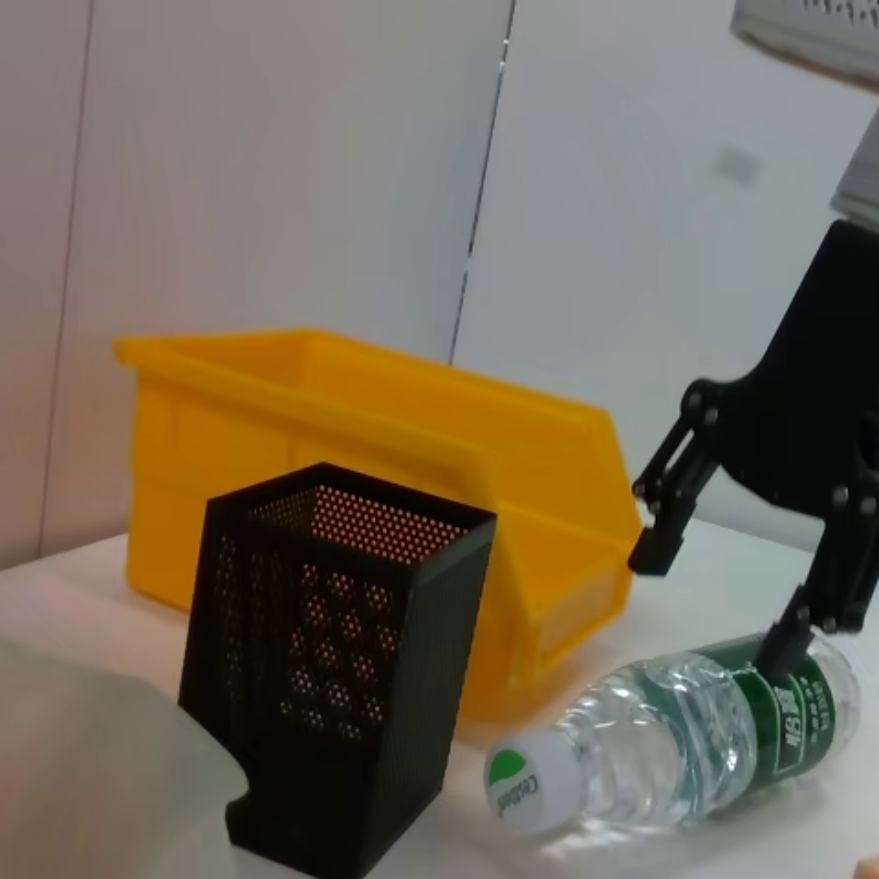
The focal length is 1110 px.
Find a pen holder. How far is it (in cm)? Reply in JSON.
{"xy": [337, 590], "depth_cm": 33.4}
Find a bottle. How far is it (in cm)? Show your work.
Position in the image: (680, 733)
Edge pixels: (654, 660), (690, 819)
Span in the image = sqrt((690 - 654)^2 + (819 - 660)^2) = 163 px
True span ≈ 5.8 cm
Distance = focal length * true span / span in the image = 1110 * 5.8 / 163 = 39.5 cm
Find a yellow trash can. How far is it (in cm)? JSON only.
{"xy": [237, 411], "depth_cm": 47.6}
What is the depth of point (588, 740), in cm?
38.5
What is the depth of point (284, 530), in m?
0.336
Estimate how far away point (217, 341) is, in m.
0.542
